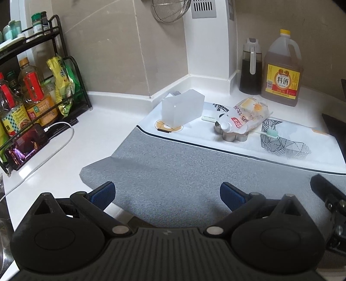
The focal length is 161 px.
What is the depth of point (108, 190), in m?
0.123
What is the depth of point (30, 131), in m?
0.366
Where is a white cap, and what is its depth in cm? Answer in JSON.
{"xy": [226, 126], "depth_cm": 29.4}
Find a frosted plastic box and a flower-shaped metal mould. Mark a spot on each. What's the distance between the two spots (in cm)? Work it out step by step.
Frosted plastic box: at (182, 110), depth ≈ 35.1 cm
Flower-shaped metal mould: at (231, 135), depth ≈ 30.4 cm
Offset in the image plane ≈ 11.0 cm
Depth offset = 35.1 - 30.4 = 4.7 cm
Distance = √(offset in the image plane² + depth offset²) = √(11.0² + 4.7²) = 12.0 cm
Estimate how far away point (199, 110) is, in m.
0.385
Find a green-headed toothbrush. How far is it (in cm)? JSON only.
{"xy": [270, 133], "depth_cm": 30.8}
